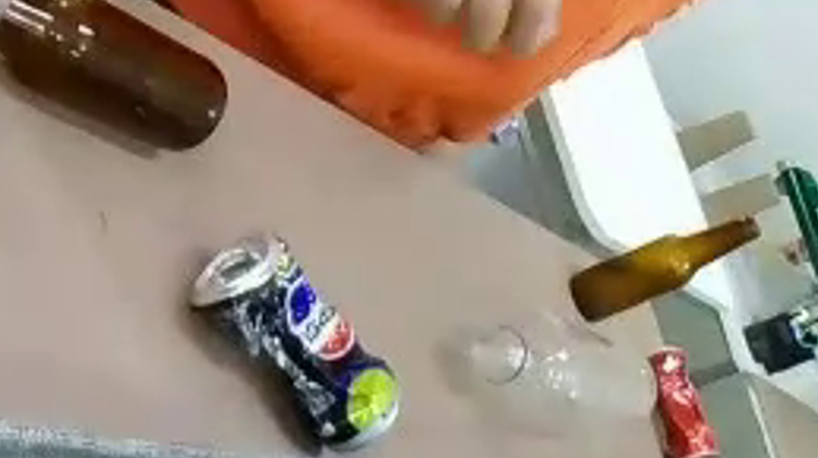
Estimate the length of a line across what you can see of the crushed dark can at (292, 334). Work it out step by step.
Physical size ~ 13.0 cm
Endpoints: (220, 254), (381, 433)
Size in pixels = sqrt((381 - 220)**2 + (433 - 254)**2) = 241 px
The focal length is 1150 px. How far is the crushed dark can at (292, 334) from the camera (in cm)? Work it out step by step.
Depth = focal length * physical size / size in pixels = 1150 * 13.0 / 241 = 62.0 cm
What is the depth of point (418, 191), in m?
0.895
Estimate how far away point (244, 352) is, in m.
0.607
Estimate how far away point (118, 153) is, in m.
0.568
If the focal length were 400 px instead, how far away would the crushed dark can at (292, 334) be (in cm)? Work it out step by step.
Depth = focal length * physical size / size in pixels = 400 * 13.0 / 241 = 21.6 cm
